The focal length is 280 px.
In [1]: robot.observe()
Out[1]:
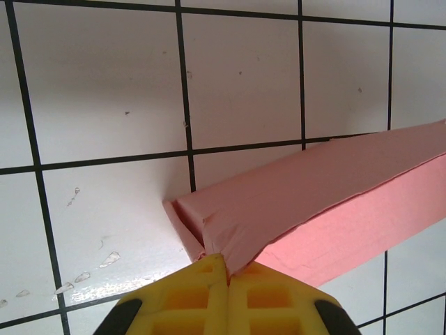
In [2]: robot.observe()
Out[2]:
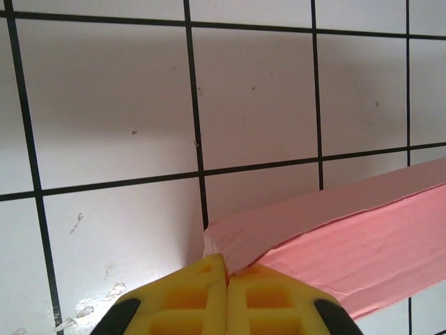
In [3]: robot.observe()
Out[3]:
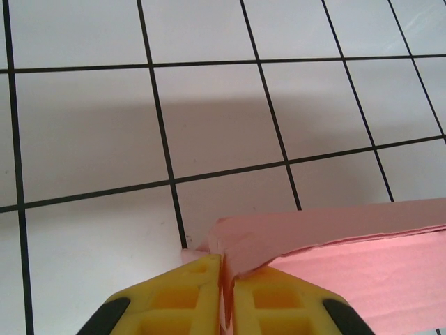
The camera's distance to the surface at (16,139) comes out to 18.8 centimetres.
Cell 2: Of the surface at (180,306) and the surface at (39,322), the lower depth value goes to the surface at (180,306).
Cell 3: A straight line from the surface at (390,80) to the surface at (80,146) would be 31.6 centimetres long.
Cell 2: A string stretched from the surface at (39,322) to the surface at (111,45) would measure 17.4 centimetres.
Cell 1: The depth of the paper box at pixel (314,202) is 12.9 centimetres.
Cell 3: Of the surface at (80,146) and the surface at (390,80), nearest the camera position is the surface at (80,146).
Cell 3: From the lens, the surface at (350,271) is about 11.4 centimetres away.
